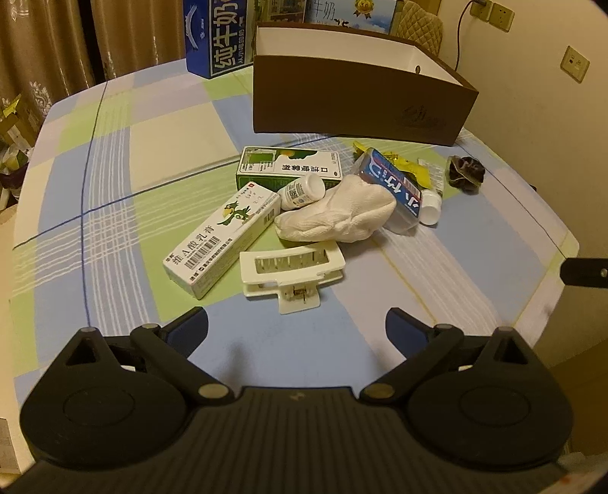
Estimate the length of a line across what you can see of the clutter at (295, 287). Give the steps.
Actual size ≈ 5.2 cm
Endpoints: (290, 248), (298, 310)
Size in pixels = √((298 - 290)² + (310 - 248)²) = 63 px
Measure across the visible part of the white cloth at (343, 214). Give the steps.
Actual size ≈ 8.8 cm
Endpoints: (298, 241), (386, 189)
Size in pixels = √((386 - 298)² + (241 - 189)²) = 102 px
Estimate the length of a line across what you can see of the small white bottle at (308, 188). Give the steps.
Actual size ≈ 4.7 cm
Endpoints: (281, 202), (323, 181)
Size in pixels = √((323 - 281)² + (202 - 181)²) = 47 px
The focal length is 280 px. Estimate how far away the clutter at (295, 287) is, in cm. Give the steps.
Distance from the camera = focal length × actual size / size in pixels = 280 × 5.2 / 63 = 23.1 cm
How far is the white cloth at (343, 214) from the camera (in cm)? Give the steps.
Distance from the camera = focal length × actual size / size in pixels = 280 × 8.8 / 102 = 24.2 cm
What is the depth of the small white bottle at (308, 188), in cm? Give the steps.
Distance from the camera = focal length × actual size / size in pixels = 280 × 4.7 / 47 = 28.0 cm
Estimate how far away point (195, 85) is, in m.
0.47
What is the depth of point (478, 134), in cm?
84.0
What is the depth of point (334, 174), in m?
0.30
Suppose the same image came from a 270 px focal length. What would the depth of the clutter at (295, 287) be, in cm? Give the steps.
Distance from the camera = focal length × actual size / size in pixels = 270 × 5.2 / 63 = 22.3 cm
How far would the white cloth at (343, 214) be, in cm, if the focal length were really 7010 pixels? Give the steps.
Distance from the camera = focal length × actual size / size in pixels = 7010 × 8.8 / 102 = 604.8 cm
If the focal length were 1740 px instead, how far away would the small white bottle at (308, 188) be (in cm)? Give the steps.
Distance from the camera = focal length × actual size / size in pixels = 1740 × 4.7 / 47 = 174.0 cm
